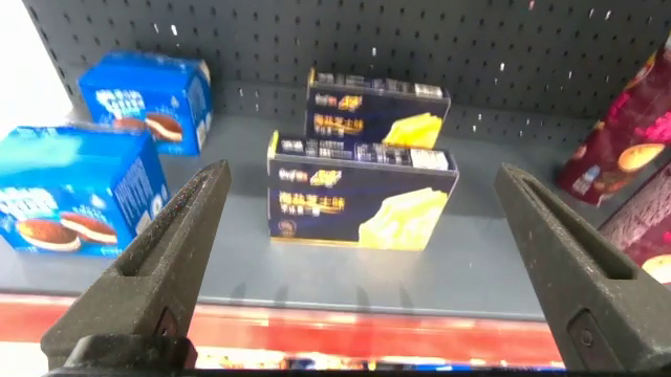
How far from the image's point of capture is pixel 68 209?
26.0 centimetres

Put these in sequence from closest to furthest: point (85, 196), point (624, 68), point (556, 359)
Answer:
point (85, 196), point (556, 359), point (624, 68)

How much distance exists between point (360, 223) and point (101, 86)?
30.2 cm

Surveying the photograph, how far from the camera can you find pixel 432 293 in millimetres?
316

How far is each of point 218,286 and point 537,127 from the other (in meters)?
0.498

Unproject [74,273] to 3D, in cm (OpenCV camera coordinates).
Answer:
(-22.2, 6.9, 28.7)

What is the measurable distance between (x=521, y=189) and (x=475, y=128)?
45.7 cm

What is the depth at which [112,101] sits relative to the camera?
36.1cm

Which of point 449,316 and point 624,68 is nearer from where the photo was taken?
point 449,316

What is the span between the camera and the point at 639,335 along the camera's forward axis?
66mm

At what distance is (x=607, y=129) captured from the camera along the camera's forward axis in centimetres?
39.9

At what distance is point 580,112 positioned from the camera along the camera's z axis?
1.626 ft

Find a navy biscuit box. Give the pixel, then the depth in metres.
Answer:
(361, 209), 0.311 metres

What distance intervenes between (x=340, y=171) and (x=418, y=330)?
0.526 feet

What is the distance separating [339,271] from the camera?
0.321 meters

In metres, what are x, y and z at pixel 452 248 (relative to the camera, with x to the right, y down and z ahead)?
(0.122, 0.058, 0.358)

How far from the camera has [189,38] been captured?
1.446 feet

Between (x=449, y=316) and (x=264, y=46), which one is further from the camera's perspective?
(x=264, y=46)
